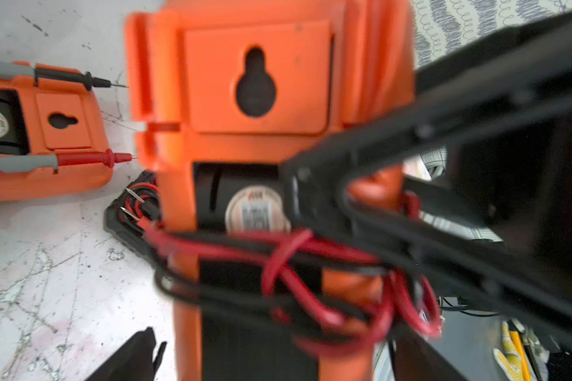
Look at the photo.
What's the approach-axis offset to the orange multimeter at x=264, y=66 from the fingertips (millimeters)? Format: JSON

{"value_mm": 6}

